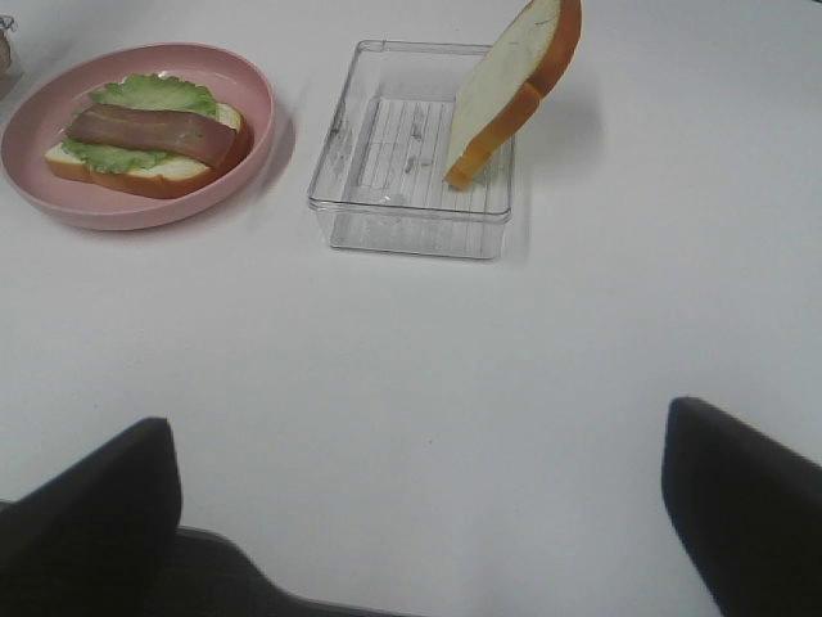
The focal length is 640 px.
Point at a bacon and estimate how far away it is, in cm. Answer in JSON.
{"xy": [186, 134], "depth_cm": 46.7}
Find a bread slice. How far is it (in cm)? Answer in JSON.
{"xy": [501, 93], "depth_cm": 43.1}
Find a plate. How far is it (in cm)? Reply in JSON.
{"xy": [81, 205], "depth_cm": 47.4}
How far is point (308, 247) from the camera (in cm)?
45.0
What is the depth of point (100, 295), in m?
0.430
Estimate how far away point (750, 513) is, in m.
0.094
